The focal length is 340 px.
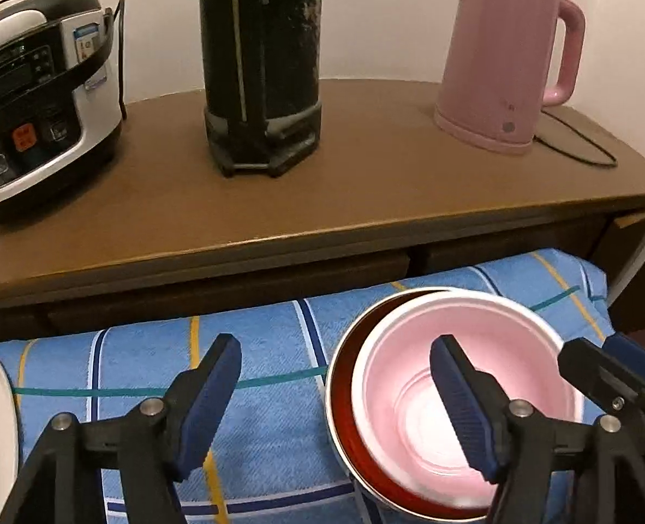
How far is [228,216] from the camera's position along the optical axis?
9.55 inches

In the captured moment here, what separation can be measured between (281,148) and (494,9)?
28.6 cm

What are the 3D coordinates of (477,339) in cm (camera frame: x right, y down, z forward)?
(9.1, 4.6, 17.9)

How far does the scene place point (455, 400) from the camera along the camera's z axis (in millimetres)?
87

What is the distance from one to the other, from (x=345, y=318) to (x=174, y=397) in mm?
166

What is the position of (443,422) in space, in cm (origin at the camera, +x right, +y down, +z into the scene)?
(7.1, 9.6, 17.5)

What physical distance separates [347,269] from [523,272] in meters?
0.167

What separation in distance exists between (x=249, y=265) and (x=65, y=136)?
0.209m

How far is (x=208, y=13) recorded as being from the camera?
18.4 cm

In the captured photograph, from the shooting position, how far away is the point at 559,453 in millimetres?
56

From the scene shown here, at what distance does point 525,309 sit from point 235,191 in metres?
0.229

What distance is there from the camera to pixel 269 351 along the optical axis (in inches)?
8.48

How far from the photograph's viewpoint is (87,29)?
18.9cm

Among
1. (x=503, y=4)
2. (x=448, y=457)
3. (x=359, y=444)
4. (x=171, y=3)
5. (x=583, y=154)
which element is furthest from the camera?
(x=583, y=154)

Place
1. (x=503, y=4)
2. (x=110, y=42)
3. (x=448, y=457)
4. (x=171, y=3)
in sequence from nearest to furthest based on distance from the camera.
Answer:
(x=448, y=457) < (x=110, y=42) < (x=503, y=4) < (x=171, y=3)

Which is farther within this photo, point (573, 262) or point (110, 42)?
point (573, 262)

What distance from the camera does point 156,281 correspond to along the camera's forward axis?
22.3cm

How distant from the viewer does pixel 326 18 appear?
45.2cm

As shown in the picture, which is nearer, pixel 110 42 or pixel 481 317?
pixel 481 317

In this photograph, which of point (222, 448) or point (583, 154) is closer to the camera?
point (222, 448)

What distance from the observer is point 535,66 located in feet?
0.939

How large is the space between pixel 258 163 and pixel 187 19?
354 mm

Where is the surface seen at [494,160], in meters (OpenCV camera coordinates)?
(0.197, -0.115, 0.336)
